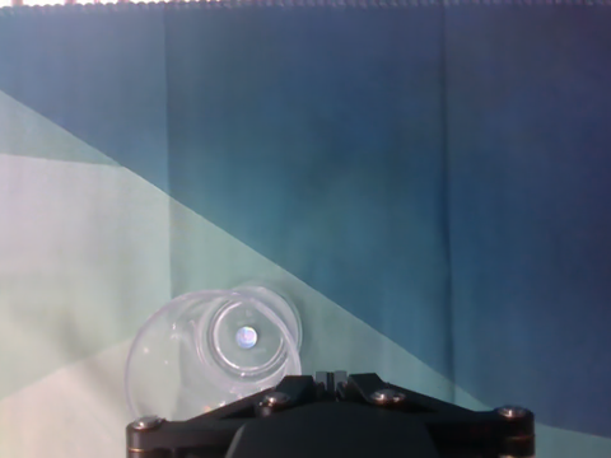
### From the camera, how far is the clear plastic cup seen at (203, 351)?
41.6 cm

